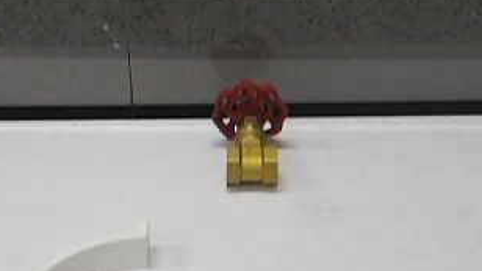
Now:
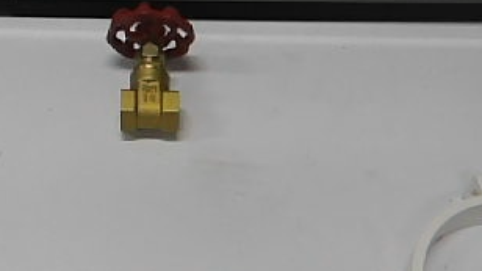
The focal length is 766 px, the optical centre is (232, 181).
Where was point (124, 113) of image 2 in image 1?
[230, 166]
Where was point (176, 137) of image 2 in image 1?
[275, 189]
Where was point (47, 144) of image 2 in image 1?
[162, 196]
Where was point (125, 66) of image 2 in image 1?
[227, 145]
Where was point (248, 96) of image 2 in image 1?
[338, 162]
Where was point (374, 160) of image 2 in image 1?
[462, 202]
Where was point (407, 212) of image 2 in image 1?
out of view
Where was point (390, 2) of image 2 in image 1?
[459, 97]
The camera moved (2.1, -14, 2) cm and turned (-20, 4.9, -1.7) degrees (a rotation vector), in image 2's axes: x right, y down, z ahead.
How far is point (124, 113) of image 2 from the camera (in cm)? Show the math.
In image 1: (230, 166)
Lens distortion: small
Without the rotation = (230, 166) rotated by (20, -4.9, 1.7) degrees = (166, -117)
Disparity in y = -117 - 113 = -230 px
Pixels from centre = -117 - 181 = -298 px
Depth = (focal length × move down - pixels from centre × move ahead) / disparity = (766 × (-14) - (-298) × 2) / (-230) = (-10724 - (-596)) / (-230) = -10128 / (-230) = 44.0 cm
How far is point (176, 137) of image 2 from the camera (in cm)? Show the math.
In image 1: (275, 189)
Lens distortion: small
Without the rotation = (275, 189) rotated by (20, -4.9, 1.7) degrees = (213, -88)
Disparity in y = -88 - 137 = -225 px
Pixels from centre = -88 - 181 = -269 px
Depth = (focal length × move down - pixels from centre × move ahead) / disparity = (766 × (-14) - (-269) × 2) / (-225) = (-10724 - (-538)) / (-225) = -10186 / (-225) = 45.3 cm
